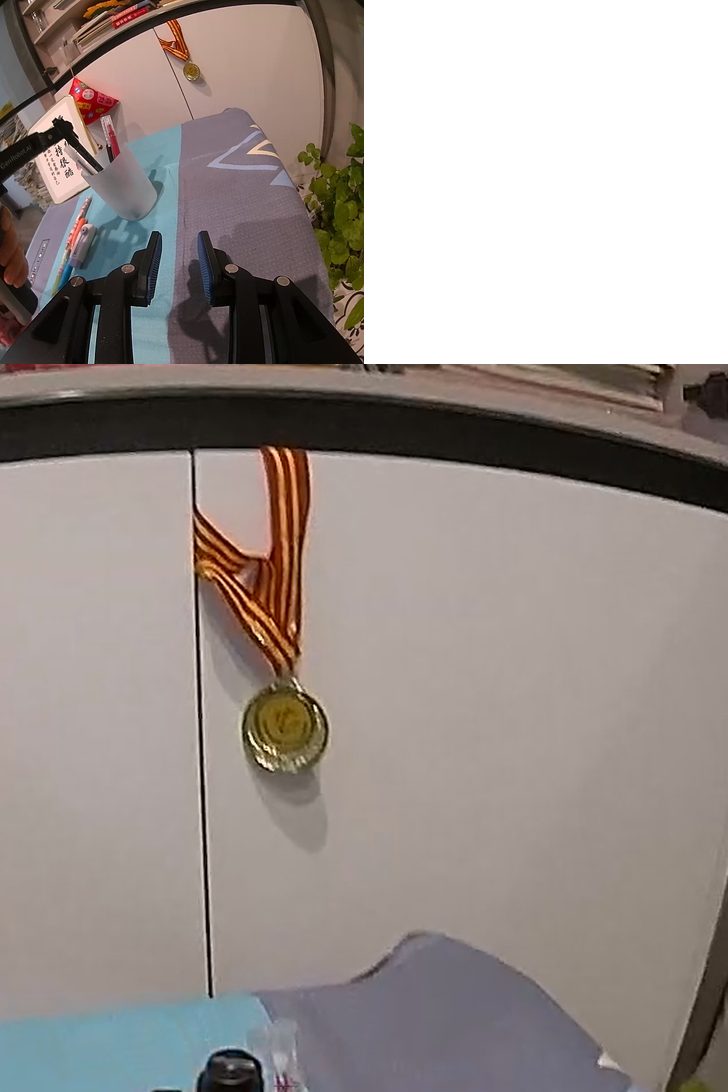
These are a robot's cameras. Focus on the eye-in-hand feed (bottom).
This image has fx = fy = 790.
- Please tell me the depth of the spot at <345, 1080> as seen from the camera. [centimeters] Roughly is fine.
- Roughly 35 centimeters
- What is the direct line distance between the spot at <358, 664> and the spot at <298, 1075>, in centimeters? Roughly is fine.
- Roughly 31 centimeters
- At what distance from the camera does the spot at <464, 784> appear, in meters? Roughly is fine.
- Roughly 0.63 meters
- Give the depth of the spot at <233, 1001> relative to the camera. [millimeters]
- Roughly 403 millimeters
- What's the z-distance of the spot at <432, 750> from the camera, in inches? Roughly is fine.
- Roughly 24 inches
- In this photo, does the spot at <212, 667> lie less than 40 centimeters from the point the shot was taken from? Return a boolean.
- False
